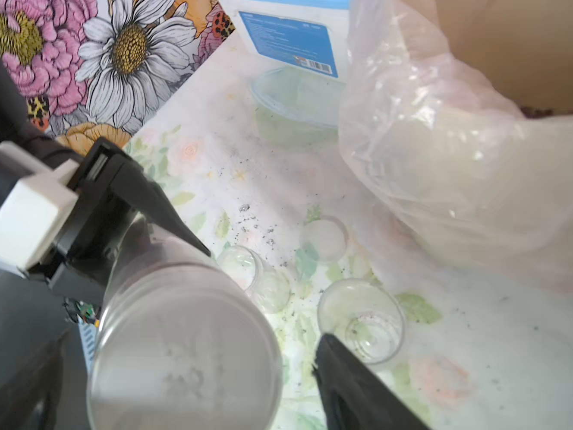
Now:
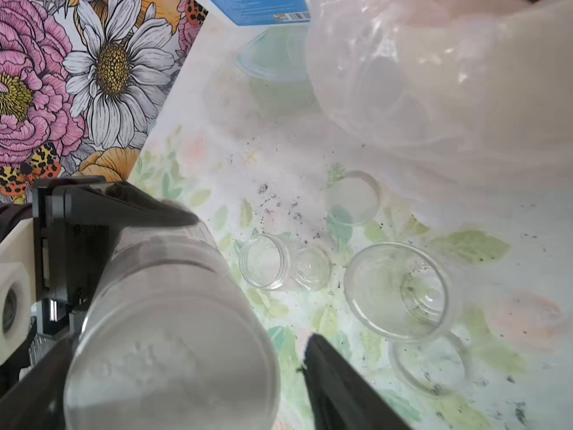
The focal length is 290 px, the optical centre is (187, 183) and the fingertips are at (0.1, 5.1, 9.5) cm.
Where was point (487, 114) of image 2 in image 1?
[485, 191]
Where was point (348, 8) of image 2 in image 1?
[399, 72]
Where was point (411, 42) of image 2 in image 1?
[447, 116]
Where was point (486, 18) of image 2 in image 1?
[508, 117]
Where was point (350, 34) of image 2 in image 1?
[396, 94]
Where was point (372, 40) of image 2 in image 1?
[415, 105]
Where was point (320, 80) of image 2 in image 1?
[351, 124]
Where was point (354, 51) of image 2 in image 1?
[395, 108]
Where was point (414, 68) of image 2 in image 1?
[442, 137]
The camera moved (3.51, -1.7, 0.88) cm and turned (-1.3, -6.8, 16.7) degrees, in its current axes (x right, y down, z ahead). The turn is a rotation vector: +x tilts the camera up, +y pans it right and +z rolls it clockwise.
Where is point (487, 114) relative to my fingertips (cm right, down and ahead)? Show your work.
Match in image 1: (485, 191)
Lens distortion: small
Corrected for the turn = (485, 191) rotated by (1.3, 6.8, -16.7) degrees = (553, 81)
Parallax in x = 553 − 487 = 66 px
Pixels from centre = 553 − 187 = 366 px
Depth = (focal length × move right − pixels from centre × move ahead) / parallax = (290 × 3.51 − 366 × 0.88) / 66 = (1017.9 − 322.08) / 66 = 695.82 / 66 = 10.5 cm
Right of the camera = (x − centre x) × depth / focal length = (487 − 187) × 10.5 / 290 = 10.9 cm
Down from the camera = (y − centre y) × depth / focal length = (114 − 183) × 10.5 / 290 = -2.5 cm
From the fingertips = (right, down, depth) − fingertips = (10.9, -2.5, 10.5) − (0.1, 5.1, 9.5) = (10.8, -7.6, 1.0) cm
Between the fingers? no
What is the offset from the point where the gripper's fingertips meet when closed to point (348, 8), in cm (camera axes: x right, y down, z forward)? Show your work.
Match in image 1: (399, 72)
Lens distortion: small
Corrected for the turn = (399, 72) rotated by (1.3, 6.8, -16.7) degrees = (411, -14)
Parallax in x = 411 − 348 = 63 px
Pixels from centre = 411 − 187 = 224 px
Depth = (focal length × move right − pixels from centre × move ahead) / parallax = (290 × 3.51 − 224 × 0.88) / 63 = (1017.9 − 197.12) / 63 = 820.78 / 63 = 13.0 cm
Right of the camera ≈ 7.2 cm
Down from the camera ≈ -7.3 cm
From the fingertips = (right, down, depth) − fingertips = (7.2, -7.3, 13.0) − (0.1, 5.1, 9.5) = (7.1, -12.4, 3.5) cm
Between the fingers? no
